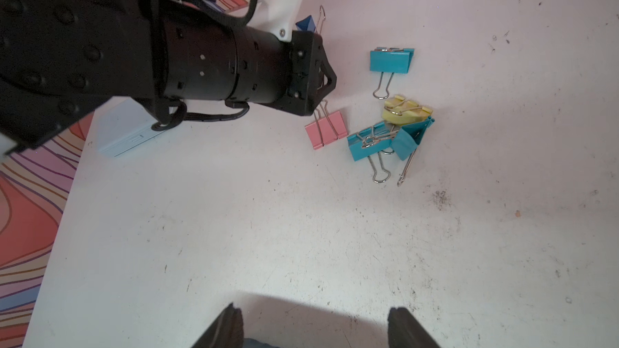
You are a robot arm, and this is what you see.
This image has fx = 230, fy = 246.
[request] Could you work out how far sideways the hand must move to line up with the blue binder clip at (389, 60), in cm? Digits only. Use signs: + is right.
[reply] 8.7
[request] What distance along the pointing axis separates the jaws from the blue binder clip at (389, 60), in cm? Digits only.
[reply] 27.9
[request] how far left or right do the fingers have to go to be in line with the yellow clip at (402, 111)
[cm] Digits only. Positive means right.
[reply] 9.8
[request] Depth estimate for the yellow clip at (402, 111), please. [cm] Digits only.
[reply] 28.1
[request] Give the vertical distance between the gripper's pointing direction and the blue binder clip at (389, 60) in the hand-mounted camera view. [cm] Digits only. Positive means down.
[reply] -9.5
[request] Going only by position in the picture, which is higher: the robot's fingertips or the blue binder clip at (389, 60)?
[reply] the blue binder clip at (389, 60)
